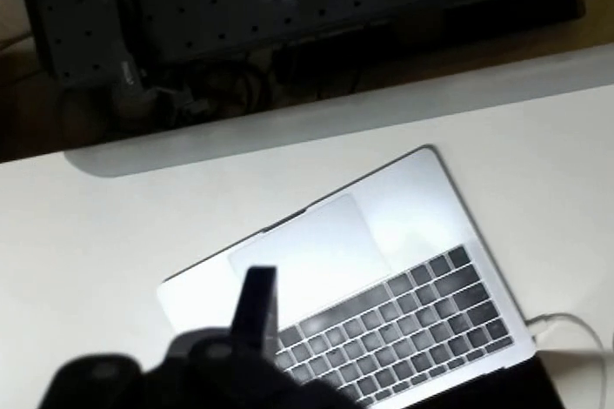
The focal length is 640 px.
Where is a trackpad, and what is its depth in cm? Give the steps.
Position in the image: (323, 253)
Edges: (288, 223), (329, 305)
Apparent size = √((329 − 288)² + (305 − 223)²) = 92 px
Actual size ≈ 8.7 cm
Distance from the camera = focal length × actual size / apparent size = 640 × 8.7 / 92 = 60.5 cm
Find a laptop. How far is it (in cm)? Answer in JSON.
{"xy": [400, 318], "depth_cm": 59.1}
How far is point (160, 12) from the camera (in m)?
0.587
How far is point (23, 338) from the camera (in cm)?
67.1
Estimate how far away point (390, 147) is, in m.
0.580
